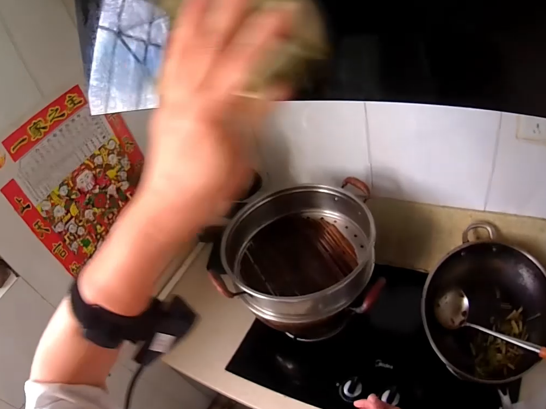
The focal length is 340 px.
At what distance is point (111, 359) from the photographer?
0.248 m

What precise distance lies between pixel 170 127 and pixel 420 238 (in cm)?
77.5

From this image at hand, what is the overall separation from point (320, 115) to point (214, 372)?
2.211 ft

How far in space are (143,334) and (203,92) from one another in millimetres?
189

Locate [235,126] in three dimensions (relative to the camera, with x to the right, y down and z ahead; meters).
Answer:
(-0.096, -0.204, 0.853)

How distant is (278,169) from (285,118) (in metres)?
0.152

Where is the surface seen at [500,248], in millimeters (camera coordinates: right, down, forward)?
(554, 106, 665)

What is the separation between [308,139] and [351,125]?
0.126 meters

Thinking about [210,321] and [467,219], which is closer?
[467,219]

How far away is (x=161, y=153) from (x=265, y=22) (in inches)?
4.08

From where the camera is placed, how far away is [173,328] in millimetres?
247

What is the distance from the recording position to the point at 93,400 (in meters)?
0.225

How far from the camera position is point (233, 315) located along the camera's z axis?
847 millimetres

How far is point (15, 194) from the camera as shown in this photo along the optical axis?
55.1 centimetres

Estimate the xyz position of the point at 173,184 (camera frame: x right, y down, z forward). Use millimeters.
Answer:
(-59, -12, 193)

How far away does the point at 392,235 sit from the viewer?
2.847 feet

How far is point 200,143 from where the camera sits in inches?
7.19

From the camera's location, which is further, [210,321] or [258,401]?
[210,321]

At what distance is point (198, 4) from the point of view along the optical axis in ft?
0.602

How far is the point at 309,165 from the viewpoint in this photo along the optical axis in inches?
34.12
